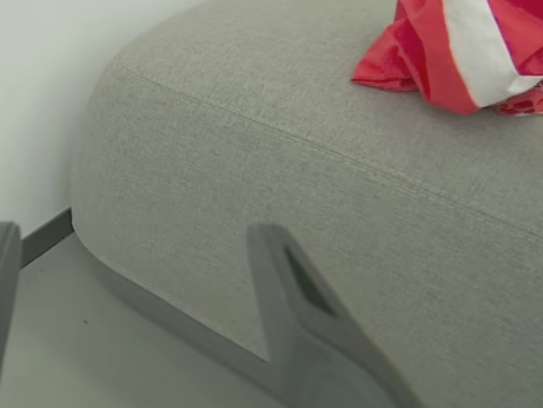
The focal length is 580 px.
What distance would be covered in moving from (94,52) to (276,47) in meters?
0.250

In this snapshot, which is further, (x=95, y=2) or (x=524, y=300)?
(x=95, y=2)

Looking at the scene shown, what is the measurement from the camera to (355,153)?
17.73 inches

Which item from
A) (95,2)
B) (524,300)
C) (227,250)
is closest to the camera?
(524,300)

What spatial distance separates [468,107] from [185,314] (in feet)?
1.045

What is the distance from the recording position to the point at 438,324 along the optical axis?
17.67 inches

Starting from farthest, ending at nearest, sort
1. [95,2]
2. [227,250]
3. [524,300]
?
[95,2] > [227,250] > [524,300]

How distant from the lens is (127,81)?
50.7 cm

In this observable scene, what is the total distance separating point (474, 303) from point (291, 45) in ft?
0.844

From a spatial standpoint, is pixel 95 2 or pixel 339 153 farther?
pixel 95 2

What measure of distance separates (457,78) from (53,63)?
405 millimetres

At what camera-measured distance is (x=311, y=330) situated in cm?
8.6

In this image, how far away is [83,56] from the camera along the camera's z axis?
0.633 meters

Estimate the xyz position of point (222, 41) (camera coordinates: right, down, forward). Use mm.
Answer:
(-45, -149, 524)

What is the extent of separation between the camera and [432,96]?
1.511 ft

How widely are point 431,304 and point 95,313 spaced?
15.84 inches

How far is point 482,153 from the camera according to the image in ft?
1.470

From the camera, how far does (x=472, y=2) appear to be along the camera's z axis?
421 millimetres

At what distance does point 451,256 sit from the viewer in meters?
0.433

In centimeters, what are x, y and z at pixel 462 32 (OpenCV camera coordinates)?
(13.0, -12.0, 42.6)

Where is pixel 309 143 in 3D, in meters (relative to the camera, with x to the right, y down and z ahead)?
(0.027, -0.047, 0.457)

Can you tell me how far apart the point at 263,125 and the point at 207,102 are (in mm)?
53
